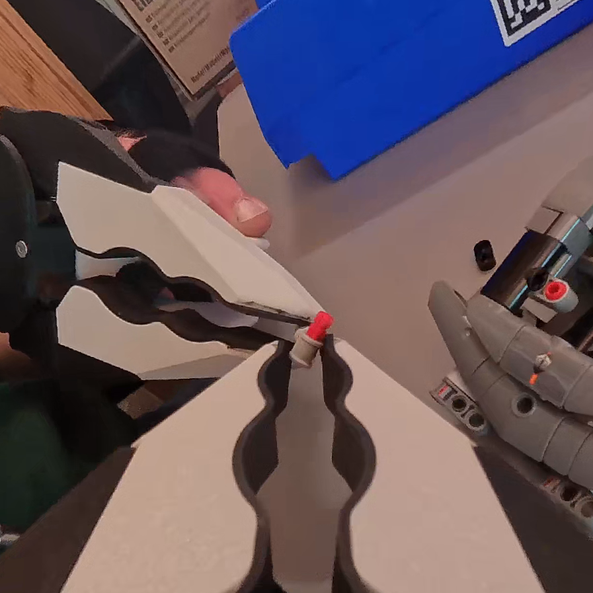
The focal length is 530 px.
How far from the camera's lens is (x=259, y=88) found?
0.313m

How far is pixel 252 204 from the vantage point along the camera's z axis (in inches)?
8.50

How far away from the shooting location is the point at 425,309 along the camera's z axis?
0.788 ft

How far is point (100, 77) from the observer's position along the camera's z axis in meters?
0.851

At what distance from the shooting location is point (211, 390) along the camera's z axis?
10.8 centimetres

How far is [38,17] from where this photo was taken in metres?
1.071

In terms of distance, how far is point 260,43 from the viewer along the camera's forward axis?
29.7cm

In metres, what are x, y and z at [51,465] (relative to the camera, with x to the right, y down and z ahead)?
(-0.096, 0.069, 0.201)

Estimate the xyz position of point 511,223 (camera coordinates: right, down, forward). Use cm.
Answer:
(9.6, -2.8, 24.6)

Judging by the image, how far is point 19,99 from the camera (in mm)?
528
